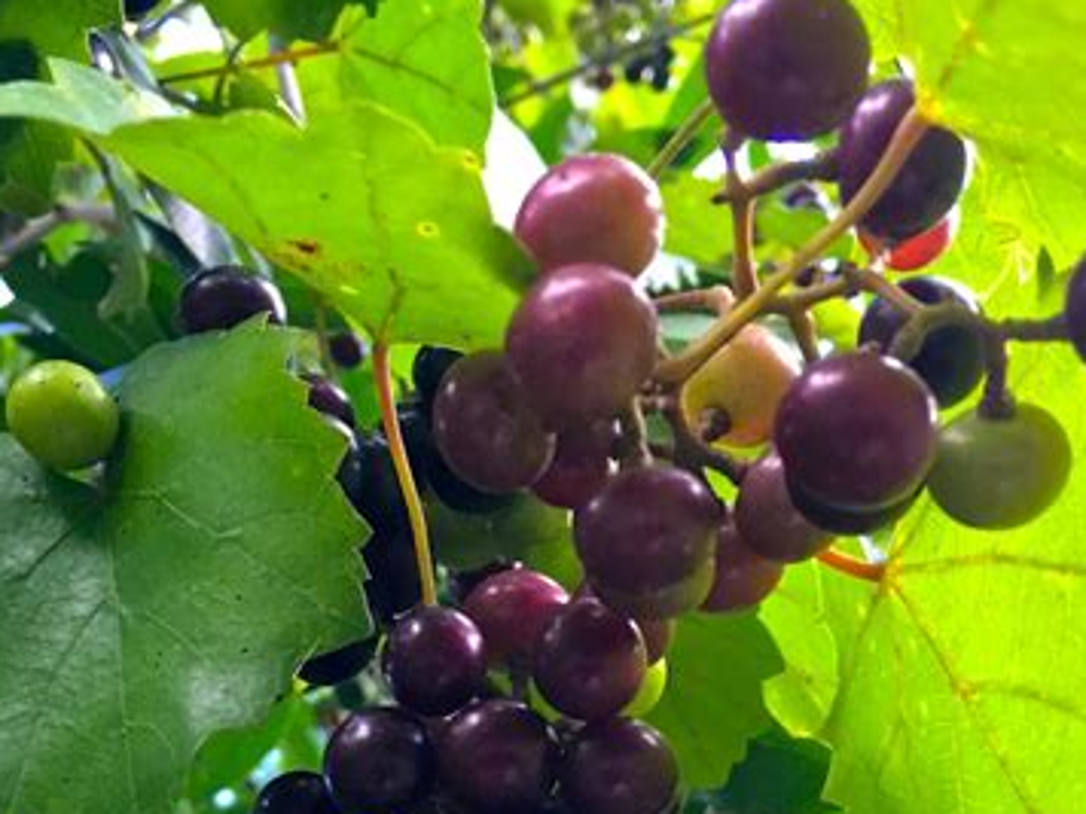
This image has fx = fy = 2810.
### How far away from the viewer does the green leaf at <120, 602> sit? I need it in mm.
About 300 mm.

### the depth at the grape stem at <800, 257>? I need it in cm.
It's 26.2 cm away.

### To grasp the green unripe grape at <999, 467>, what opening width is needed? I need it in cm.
The green unripe grape at <999, 467>: about 1.4 cm.

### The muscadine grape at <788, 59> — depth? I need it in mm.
Approximately 258 mm.

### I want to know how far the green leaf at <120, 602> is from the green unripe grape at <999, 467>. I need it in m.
The distance is about 0.096 m.

